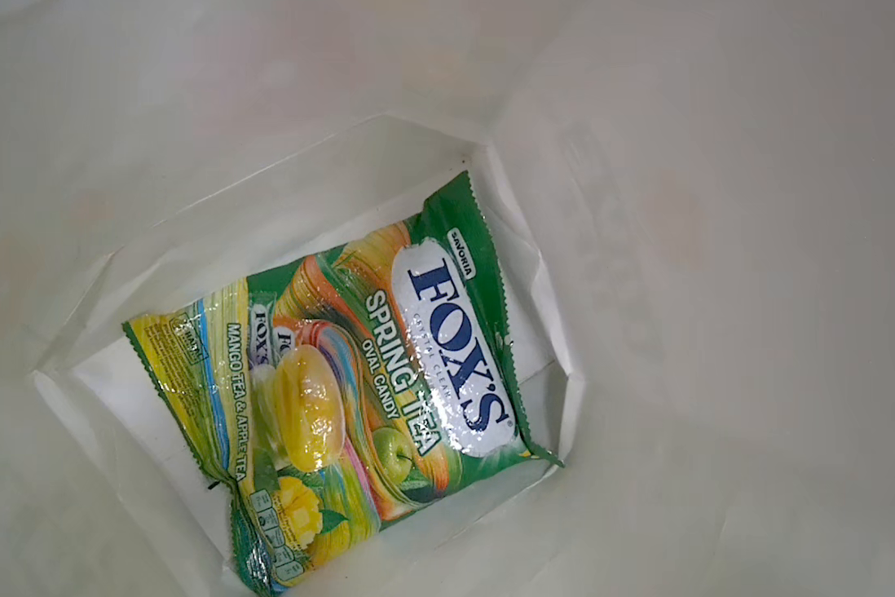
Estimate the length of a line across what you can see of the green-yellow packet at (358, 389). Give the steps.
Actual size ≈ 15.0 cm
Edge pixels: (196, 462), (507, 324)
Size in pixels = sqrt((507 - 196)^2 + (462 - 324)^2) = 340 px
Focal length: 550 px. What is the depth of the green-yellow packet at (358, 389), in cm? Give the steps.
Depth = focal length * actual size / size in pixels = 550 * 15.0 / 340 = 24.3 cm
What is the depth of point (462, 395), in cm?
26.8
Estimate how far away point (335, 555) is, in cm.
25.5
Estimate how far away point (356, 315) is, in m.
0.254
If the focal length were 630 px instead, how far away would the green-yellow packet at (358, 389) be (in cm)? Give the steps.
Depth = focal length * actual size / size in pixels = 630 * 15.0 / 340 = 27.8 cm
